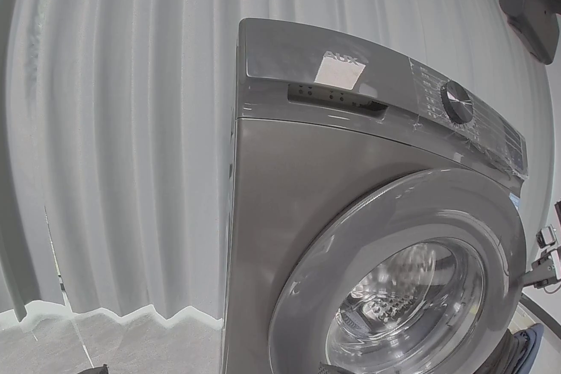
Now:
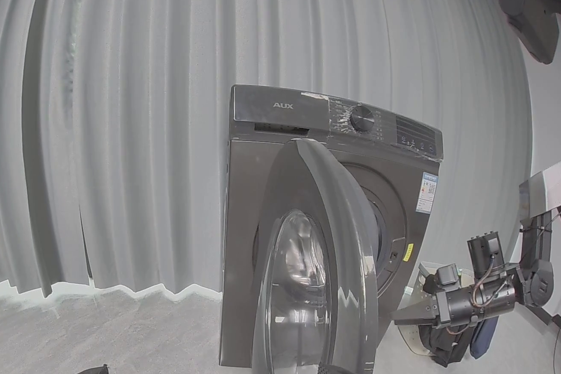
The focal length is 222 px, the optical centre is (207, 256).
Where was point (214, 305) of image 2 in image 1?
[213, 337]
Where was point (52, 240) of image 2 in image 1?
[23, 254]
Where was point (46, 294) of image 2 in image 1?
[20, 317]
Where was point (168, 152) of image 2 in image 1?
[154, 145]
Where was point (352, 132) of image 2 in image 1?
[447, 123]
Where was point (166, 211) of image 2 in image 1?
[153, 221]
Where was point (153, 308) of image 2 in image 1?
[139, 340]
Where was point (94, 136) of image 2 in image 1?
[63, 128]
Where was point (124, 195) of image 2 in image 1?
[100, 201]
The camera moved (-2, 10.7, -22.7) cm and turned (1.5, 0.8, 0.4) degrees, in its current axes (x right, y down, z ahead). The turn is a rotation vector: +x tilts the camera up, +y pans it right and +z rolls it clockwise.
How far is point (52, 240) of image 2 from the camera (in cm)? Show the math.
Same point in image 1: (23, 254)
Lens distortion: too large to triangulate
Estimated depth ≈ 106.4 cm
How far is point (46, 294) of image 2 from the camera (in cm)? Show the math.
Same point in image 1: (20, 317)
Lens distortion: too large to triangulate
Estimated depth ≈ 102.0 cm
